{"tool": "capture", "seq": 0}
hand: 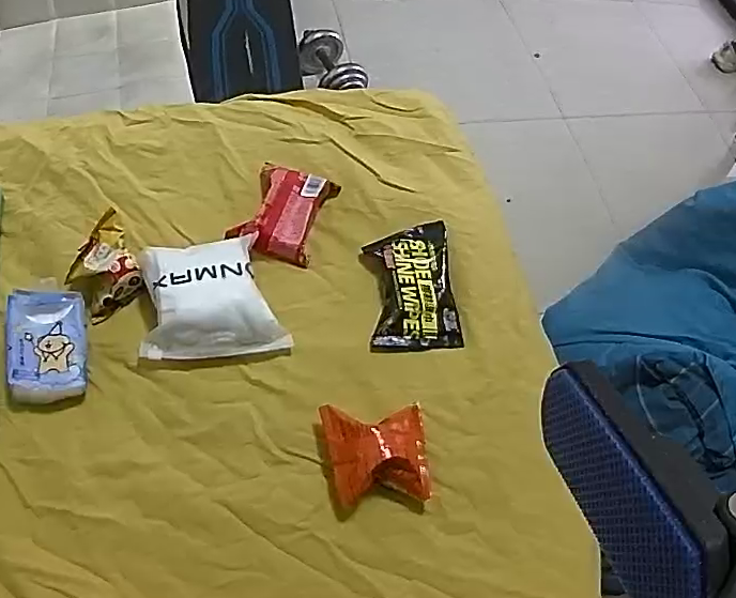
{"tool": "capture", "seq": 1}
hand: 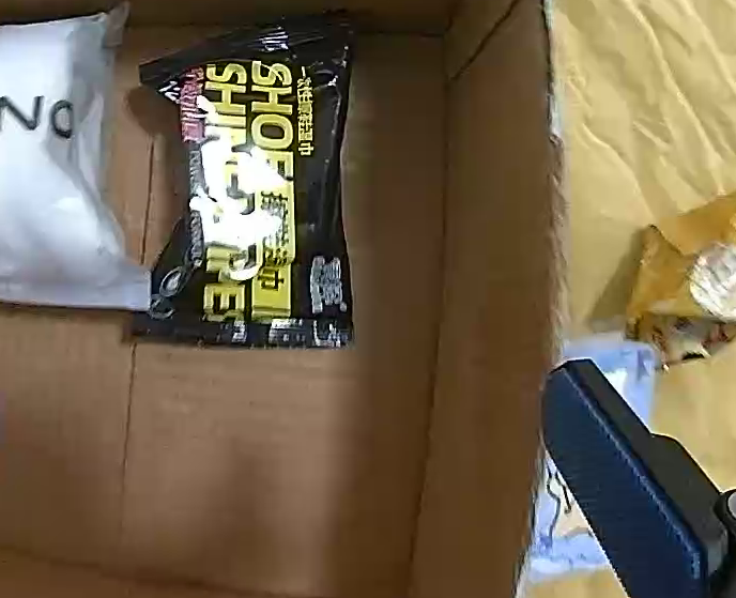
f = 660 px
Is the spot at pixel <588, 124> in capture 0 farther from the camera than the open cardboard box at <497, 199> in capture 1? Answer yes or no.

Yes

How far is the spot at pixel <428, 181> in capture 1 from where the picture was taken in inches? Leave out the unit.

10.2

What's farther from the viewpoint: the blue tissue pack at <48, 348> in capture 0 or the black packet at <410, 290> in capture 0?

black packet

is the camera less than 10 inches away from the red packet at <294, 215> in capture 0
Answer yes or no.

No

